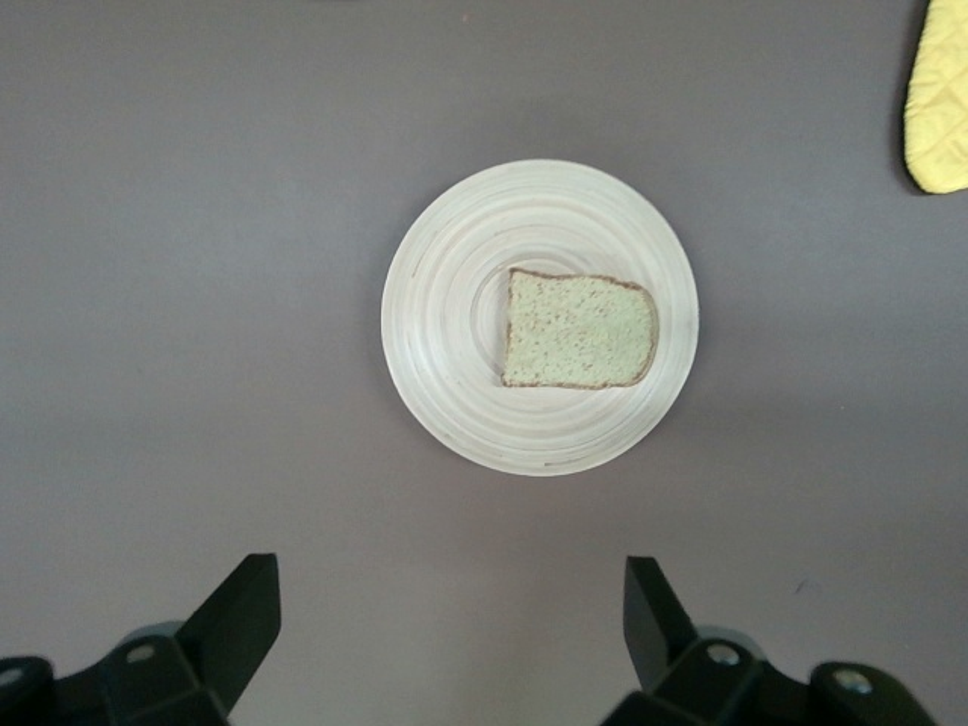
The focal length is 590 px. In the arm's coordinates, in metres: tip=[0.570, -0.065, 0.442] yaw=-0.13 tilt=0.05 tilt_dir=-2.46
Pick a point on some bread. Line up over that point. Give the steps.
Bread: at (583, 331)
Spot straight below the gripper: (493, 377)
Offset right in the image ≈ 0.087 m
Offset up in the image ≈ 0.047 m
Image right, in the arm's axes = (cos(yaw), sin(yaw)) = (cos(-0.13), sin(-0.13)) = (0.992, -0.130)
Image up, in the arm's axes = (-sin(yaw), cos(yaw)) = (0.130, 0.992)
Move = offset right × image right + offset up × image up = 0.087 × (0.992, -0.130) + 0.047 × (0.130, 0.992) = (0.092, 0.035) m
New position = tip + move = (0.570, -0.065) + (0.092, 0.035) = (0.662, -0.030) m
Distance to move = √(0.092² + 0.035²) = 0.098 m
Already lined up (within 0.02 m)? 0.098 ≥ 0.02, so no
